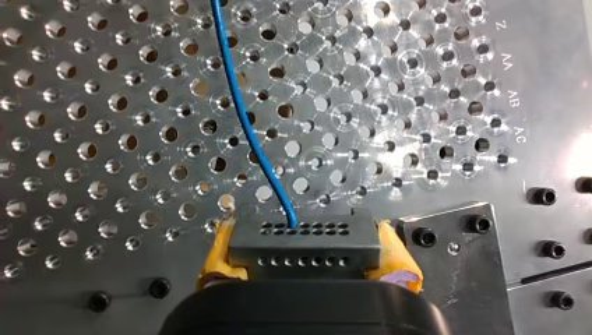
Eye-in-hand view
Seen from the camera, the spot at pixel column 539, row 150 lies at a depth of 23 centimetres.
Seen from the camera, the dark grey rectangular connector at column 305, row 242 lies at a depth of 11 centimetres.
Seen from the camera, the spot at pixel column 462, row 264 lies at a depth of 23 centimetres.
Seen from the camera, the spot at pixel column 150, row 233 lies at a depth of 21 centimetres.
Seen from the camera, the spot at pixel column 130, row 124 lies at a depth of 21 centimetres.
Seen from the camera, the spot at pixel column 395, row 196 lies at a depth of 23 centimetres.
